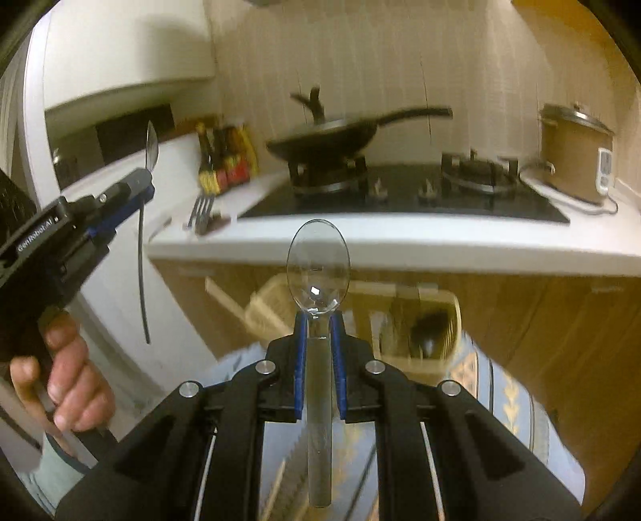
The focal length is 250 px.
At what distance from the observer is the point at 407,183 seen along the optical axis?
536mm

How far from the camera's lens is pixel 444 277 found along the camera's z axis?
35.9 centimetres

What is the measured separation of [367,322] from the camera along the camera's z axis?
9.24 inches

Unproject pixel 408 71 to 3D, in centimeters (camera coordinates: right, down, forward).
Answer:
(30.3, -63.5, 60.9)

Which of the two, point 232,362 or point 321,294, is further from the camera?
point 232,362

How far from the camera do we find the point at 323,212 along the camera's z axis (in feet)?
1.55

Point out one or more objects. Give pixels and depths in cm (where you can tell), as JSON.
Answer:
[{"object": "clear spoon", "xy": [319, 269]}, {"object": "cream basket", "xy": [433, 321], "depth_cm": 18.4}]

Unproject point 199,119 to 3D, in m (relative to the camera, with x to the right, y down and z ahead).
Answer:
(-0.472, -0.557, 0.775)

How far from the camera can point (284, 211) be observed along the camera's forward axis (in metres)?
0.52

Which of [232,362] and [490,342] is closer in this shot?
[232,362]

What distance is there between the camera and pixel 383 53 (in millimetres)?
595

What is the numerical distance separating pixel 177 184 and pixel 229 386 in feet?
2.78

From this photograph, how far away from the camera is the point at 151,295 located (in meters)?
0.64

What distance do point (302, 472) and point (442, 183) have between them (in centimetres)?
60.7

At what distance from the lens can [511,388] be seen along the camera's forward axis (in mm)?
204

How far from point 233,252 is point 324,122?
0.35 meters

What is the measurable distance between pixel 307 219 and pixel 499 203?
0.39m

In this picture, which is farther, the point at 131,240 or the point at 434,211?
the point at 131,240
